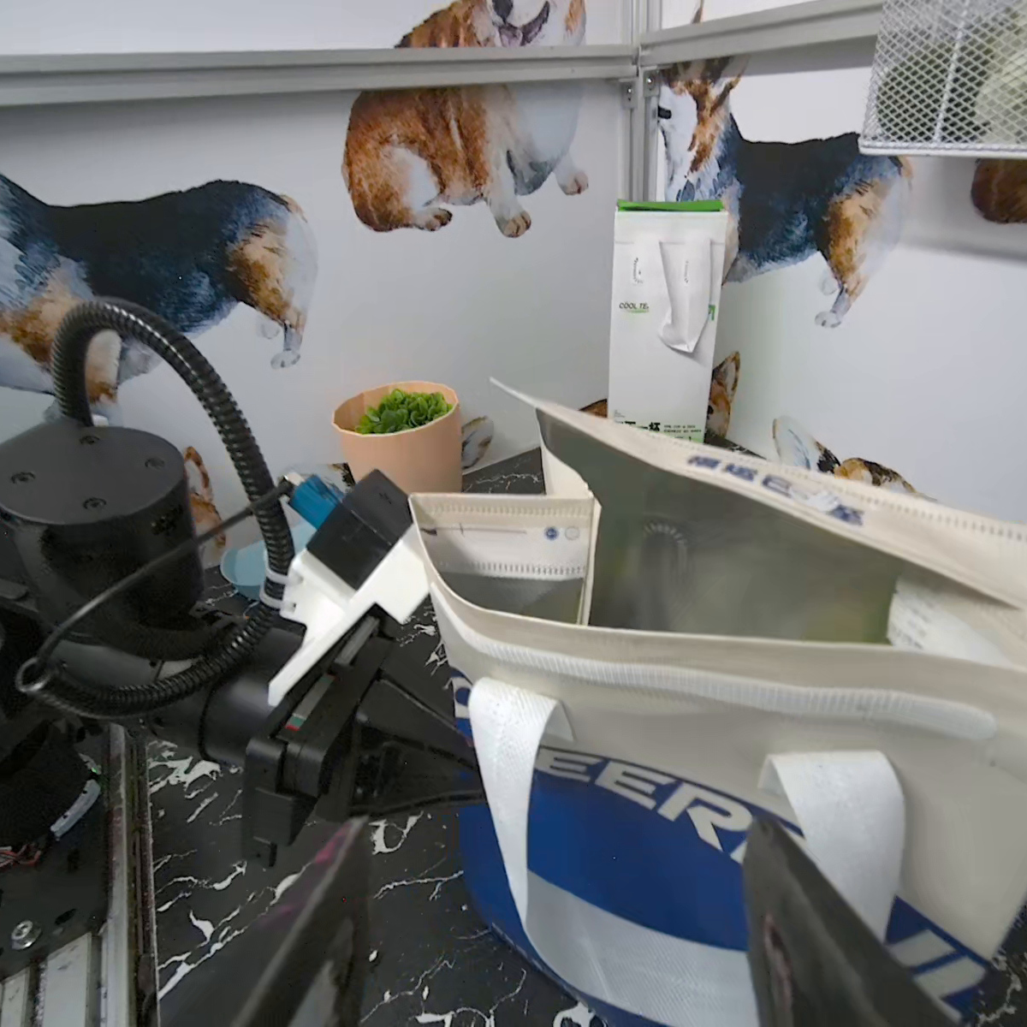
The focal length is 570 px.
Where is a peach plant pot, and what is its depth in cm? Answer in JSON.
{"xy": [419, 458], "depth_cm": 59.0}
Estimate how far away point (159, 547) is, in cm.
20.1
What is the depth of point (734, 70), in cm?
64.0
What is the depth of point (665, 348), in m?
0.655
